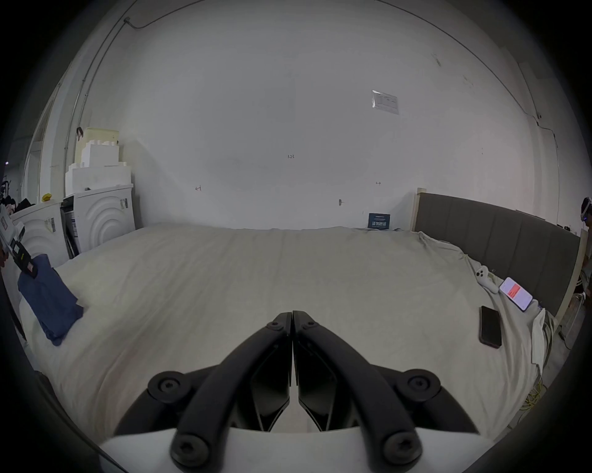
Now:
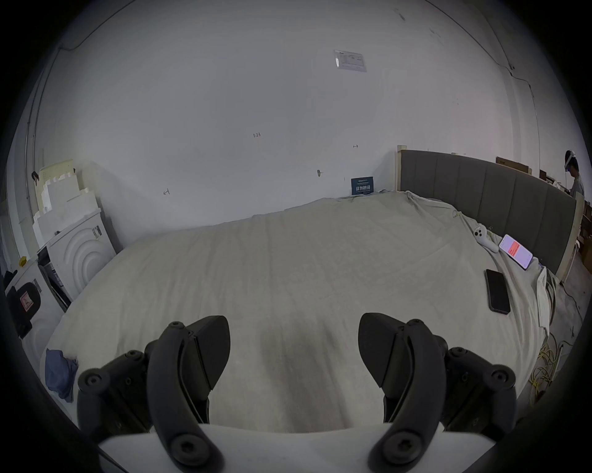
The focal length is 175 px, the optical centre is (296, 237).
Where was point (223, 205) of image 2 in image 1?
[247, 212]
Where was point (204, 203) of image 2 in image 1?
[230, 206]
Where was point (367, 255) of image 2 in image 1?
[367, 276]
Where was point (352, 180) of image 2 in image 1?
[370, 215]
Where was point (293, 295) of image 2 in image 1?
[292, 293]
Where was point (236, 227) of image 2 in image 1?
[254, 233]
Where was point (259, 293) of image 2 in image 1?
[262, 285]
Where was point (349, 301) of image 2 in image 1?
[341, 307]
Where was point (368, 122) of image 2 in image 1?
[393, 162]
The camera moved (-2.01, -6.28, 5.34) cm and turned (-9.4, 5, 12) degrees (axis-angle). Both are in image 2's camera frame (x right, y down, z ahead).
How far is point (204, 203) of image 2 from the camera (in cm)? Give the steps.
Same point in image 1: (230, 206)
Lens distortion: too large to triangulate
Depth by eye ≈ 97.2 cm
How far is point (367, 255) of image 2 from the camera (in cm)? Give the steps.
Same point in image 1: (367, 276)
Lens distortion: small
Without the rotation = (367, 276) rotated by (9.4, -5, -12) degrees = (352, 233)
Parallax in y = 233 - 255 = -22 px
Pixels from centre = 233 - 237 = -4 px
Depth = (focal length × move down - pixels from centre × move ahead) / parallax = (175 × (-6.28) - (-4) × 5.34) / (-22) = (-1099 - (-21.36)) / (-22) = -1077.64 / (-22) = 49.0 cm
